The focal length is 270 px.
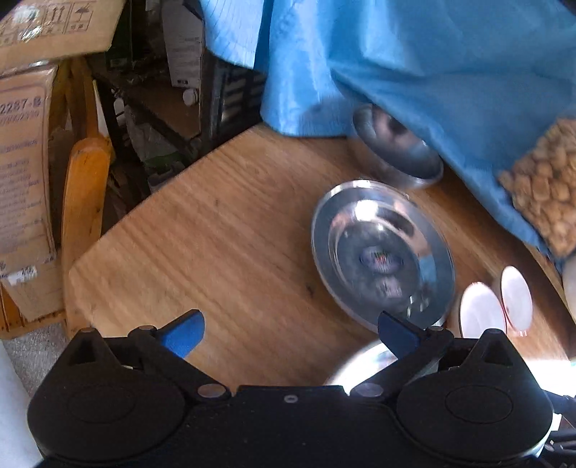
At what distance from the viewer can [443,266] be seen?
0.244m

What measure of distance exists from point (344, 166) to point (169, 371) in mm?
278

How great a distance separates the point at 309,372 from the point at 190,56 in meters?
0.392

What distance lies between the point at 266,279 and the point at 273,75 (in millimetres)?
189

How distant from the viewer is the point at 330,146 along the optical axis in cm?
30.1

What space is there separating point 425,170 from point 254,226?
21.0 cm

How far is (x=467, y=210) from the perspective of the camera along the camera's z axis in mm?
327

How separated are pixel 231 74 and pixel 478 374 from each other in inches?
12.07

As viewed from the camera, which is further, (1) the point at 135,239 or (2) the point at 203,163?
(2) the point at 203,163

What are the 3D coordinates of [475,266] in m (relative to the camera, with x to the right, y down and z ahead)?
(0.233, 0.023, 0.283)

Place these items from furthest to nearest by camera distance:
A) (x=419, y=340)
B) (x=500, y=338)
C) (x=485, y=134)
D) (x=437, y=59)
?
1. (x=485, y=134)
2. (x=437, y=59)
3. (x=419, y=340)
4. (x=500, y=338)

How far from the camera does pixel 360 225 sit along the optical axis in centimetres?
25.9

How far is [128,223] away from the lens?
20.0cm

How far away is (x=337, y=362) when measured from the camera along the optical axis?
19.8cm

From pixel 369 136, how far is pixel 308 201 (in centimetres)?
12.2

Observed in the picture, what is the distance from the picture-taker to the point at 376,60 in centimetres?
24.5

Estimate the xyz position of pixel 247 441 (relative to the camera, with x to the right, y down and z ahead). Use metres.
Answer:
(-0.009, 0.039, 0.043)

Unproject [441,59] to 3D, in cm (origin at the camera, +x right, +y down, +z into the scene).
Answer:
(18.0, -22.5, 22.3)

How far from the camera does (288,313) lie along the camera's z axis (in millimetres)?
206

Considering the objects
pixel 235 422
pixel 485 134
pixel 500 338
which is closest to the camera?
pixel 235 422

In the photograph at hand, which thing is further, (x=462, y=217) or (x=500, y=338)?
(x=462, y=217)

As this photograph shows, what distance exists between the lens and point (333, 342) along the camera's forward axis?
0.669ft
